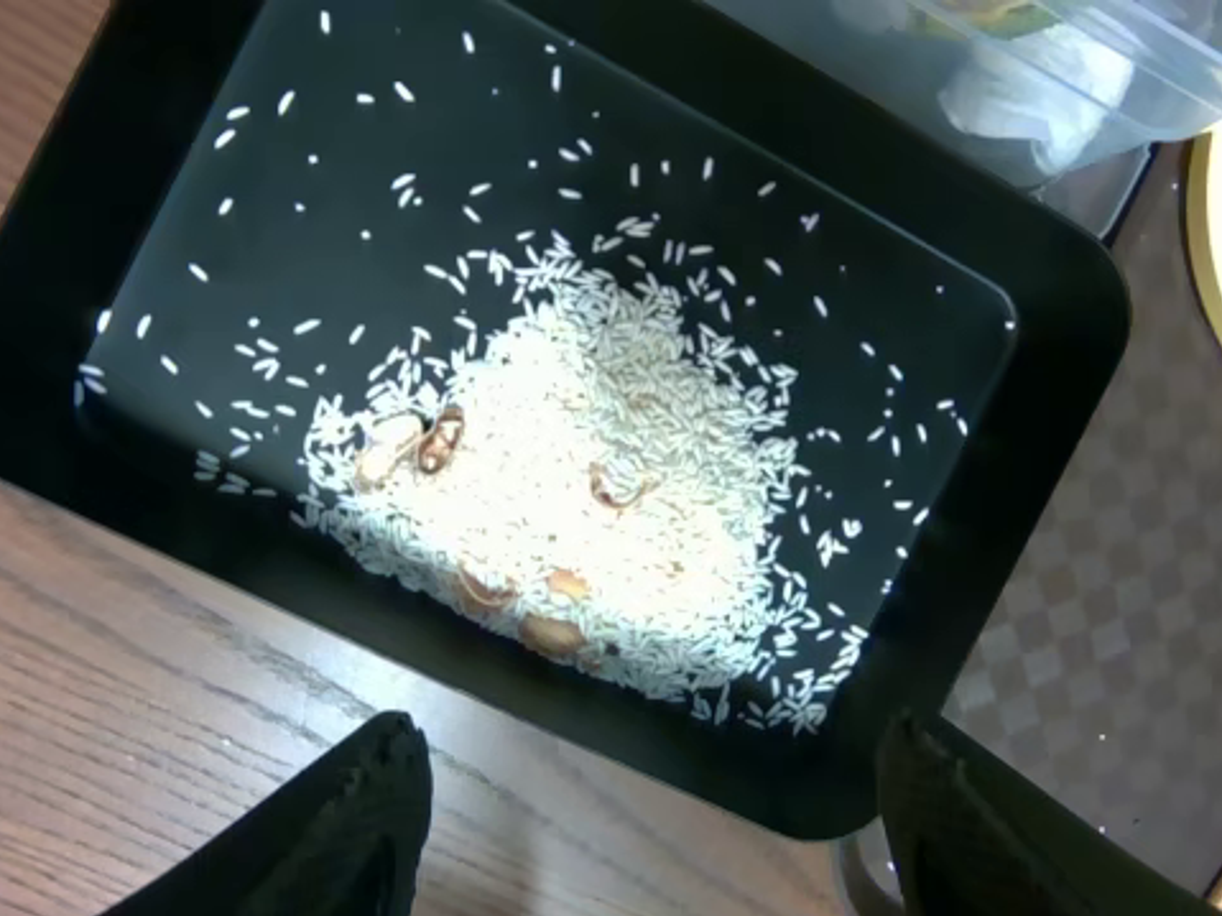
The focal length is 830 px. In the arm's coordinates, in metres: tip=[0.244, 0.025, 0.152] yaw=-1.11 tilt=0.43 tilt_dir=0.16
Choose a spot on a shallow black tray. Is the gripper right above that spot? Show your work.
Shallow black tray: at (54, 271)
Going straight down, the gripper lands at: (573, 549)
Error right in the image ≈ -0.138 m
Error up in the image ≈ 0.076 m
Image right, in the arm's axes = (cos(yaw), sin(yaw)) = (cos(-1.11), sin(-1.11)) = (0.445, -0.896)
Image up, in the arm's axes = (-sin(yaw), cos(yaw)) = (0.896, 0.445)
Move = error right × image right + error up × image up = -0.138 × (0.445, -0.896) + 0.076 × (0.896, 0.445) = (0.007, 0.157) m
Target = tip + move = (0.244, 0.025) + (0.007, 0.157) = (0.251, 0.182) m
Distance to move = √(0.007² + 0.157²) = 0.157 m
Lined up (within 0.02 m)? 0.157 ≥ 0.02, so no
